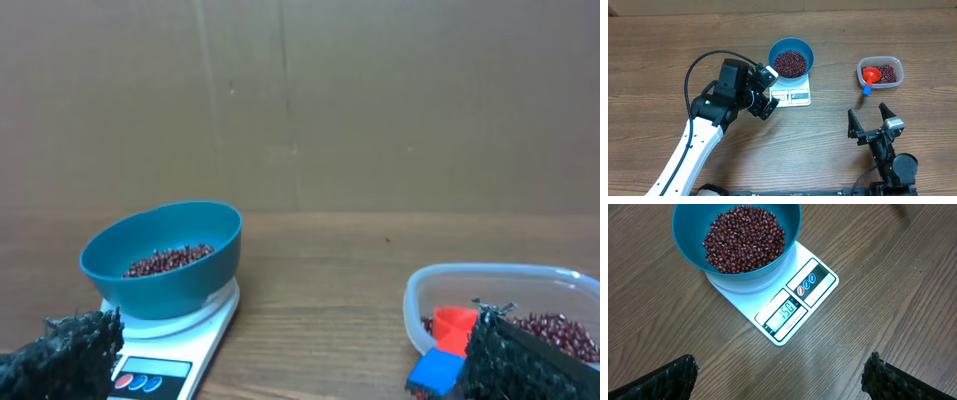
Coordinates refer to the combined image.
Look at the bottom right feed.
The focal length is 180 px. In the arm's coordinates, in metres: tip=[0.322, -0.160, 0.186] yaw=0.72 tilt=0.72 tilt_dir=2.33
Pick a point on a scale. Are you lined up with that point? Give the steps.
Scale: at (820, 280)
Where the gripper would land, going straight down: (786, 355)
Error right in the image ≈ 0.055 m
Error up in the image ≈ 0.120 m
Image right, in the arm's axes = (cos(yaw), sin(yaw)) = (cos(0.72), sin(0.72)) = (0.752, 0.659)
Image up, in the arm's axes = (-sin(yaw), cos(yaw)) = (-0.659, 0.752)
Move = error right · image right + error up · image up = 0.055 · (0.752, 0.659) + 0.120 · (-0.659, 0.752) = (-0.038, 0.126) m
New position = tip + move = (0.322, -0.160) + (-0.038, 0.126) = (0.284, -0.034) m
Distance to move = √((-0.038)² + 0.126²) = 0.132 m
Lined up (within 0.02 m)? 0.132 ≥ 0.02, so no
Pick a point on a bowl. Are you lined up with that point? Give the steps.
Bowl: at (684, 241)
Where the gripper would land, going straight down: (786, 355)
Error right in the image ≈ -0.141 m
Error up in the image ≈ 0.150 m
Image right, in the arm's axes = (cos(yaw), sin(yaw)) = (cos(0.72), sin(0.72)) = (0.752, 0.659)
Image up, in the arm's axes = (-sin(yaw), cos(yaw)) = (-0.659, 0.752)
Move = error right · image right + error up · image up = -0.141 · (0.752, 0.659) + 0.150 · (-0.659, 0.752) = (-0.205, 0.020) m
New position = tip + move = (0.322, -0.160) + (-0.205, 0.020) = (0.117, -0.140) m
Distance to move = √((-0.205)² + 0.020²) = 0.206 m
Lined up (within 0.02 m)? 0.206 ≥ 0.02, so no
